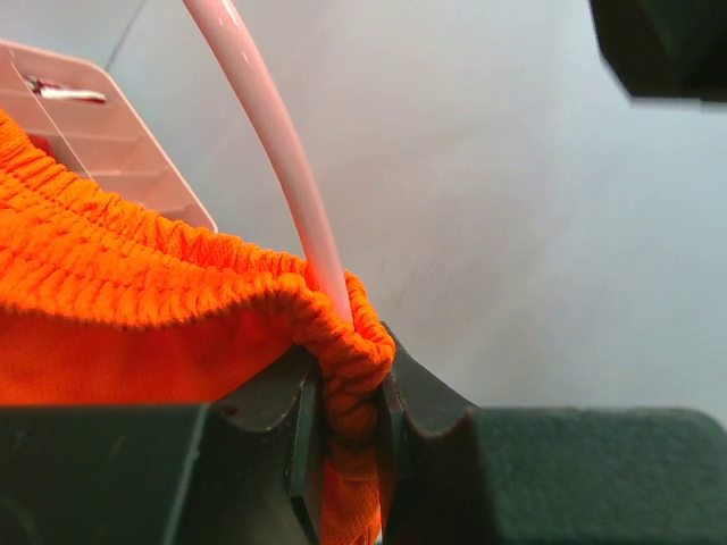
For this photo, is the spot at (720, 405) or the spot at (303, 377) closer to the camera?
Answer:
Closer: the spot at (303, 377)
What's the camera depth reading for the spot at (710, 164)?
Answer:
I'd estimate 45.4 cm.
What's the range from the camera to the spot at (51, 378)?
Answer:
It's 13.3 cm away.
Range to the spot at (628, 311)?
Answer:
About 52.0 cm from the camera.
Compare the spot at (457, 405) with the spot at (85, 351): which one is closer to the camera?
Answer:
The spot at (457, 405) is closest.
